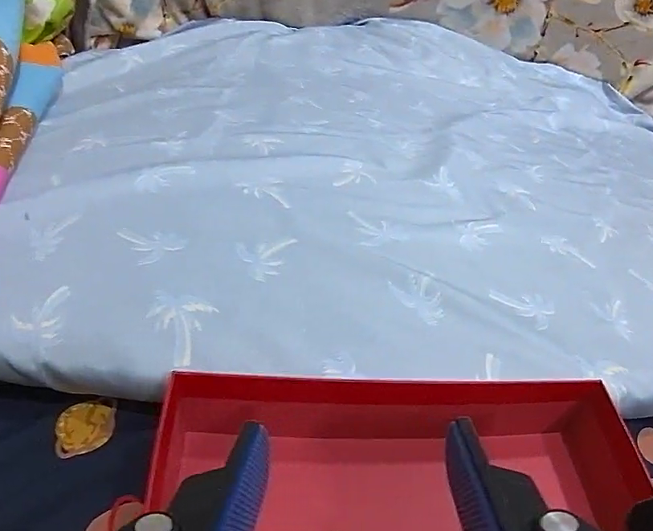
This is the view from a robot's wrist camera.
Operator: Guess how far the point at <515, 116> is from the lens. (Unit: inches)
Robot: 27.5 inches
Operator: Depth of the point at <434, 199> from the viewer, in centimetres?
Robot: 42.8 centimetres
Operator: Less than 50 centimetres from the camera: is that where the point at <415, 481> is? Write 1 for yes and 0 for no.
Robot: 1
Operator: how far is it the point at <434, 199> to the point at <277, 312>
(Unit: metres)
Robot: 0.204 metres
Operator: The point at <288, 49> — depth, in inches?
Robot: 30.5 inches
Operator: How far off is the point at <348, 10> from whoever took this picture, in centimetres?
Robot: 87.2 centimetres
